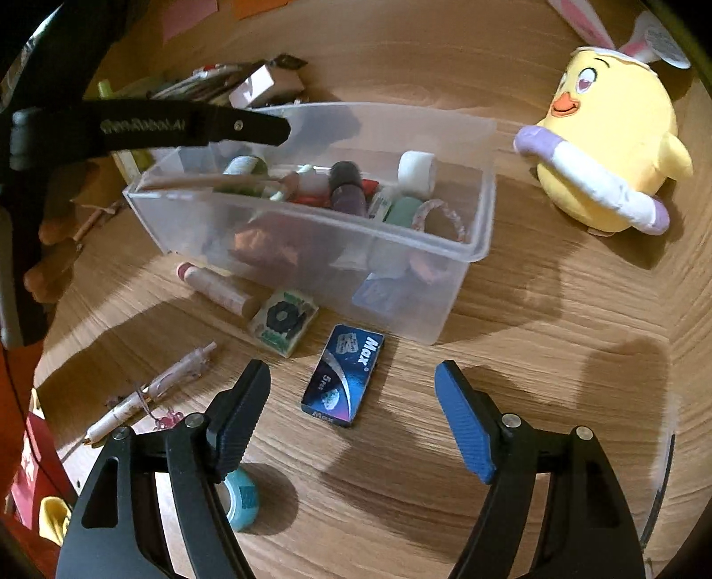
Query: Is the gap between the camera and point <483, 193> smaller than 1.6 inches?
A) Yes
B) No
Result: B
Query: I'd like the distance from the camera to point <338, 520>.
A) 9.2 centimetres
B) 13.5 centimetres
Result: A
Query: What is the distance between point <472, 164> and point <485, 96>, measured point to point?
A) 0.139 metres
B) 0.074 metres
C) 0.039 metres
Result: A
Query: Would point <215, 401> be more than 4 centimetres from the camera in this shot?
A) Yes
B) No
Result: A
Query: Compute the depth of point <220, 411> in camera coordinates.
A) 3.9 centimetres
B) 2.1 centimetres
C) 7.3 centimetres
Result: C
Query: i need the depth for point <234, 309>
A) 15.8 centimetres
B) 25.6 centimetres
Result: A
